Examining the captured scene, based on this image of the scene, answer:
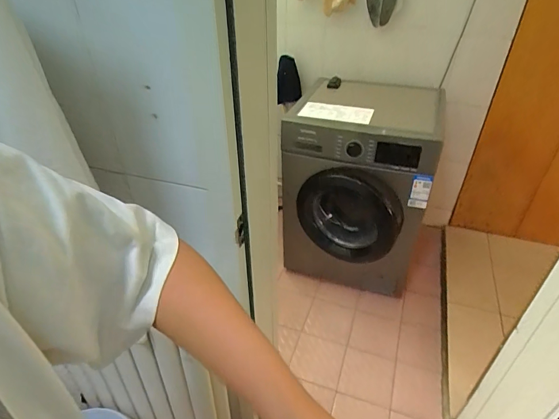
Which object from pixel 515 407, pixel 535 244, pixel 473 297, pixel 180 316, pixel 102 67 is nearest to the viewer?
pixel 180 316

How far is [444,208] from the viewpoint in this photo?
219.4cm

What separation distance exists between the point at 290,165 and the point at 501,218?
1374 millimetres

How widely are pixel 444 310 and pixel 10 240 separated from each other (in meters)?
1.805

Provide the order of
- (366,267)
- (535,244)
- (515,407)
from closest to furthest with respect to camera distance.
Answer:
(515,407) → (366,267) → (535,244)

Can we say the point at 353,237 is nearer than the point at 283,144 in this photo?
No

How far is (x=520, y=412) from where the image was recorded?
79.8 centimetres

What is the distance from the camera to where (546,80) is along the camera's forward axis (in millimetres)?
1646

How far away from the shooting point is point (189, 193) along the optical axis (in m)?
0.667

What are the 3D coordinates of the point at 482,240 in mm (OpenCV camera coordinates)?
(1180, 179, 2141)

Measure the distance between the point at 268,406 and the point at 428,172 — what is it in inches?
49.68

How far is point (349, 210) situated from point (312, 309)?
1.756 ft

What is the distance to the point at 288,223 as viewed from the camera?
177.1cm

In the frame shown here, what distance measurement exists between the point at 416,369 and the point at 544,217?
3.845 ft

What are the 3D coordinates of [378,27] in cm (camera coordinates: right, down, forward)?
(45.2, -83.2, 168.5)

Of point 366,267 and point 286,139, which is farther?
point 366,267

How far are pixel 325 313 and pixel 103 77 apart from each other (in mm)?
1469

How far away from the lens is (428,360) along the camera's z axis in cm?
154.3

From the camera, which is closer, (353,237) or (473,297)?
(353,237)

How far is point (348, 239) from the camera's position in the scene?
165.9 centimetres

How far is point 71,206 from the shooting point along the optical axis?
0.847 feet

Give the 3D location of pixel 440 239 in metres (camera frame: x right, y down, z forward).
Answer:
(0.978, 0.183, 2.228)

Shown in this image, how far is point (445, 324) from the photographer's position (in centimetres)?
164.4
